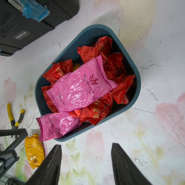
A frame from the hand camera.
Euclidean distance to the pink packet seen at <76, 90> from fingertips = 9.9 centimetres
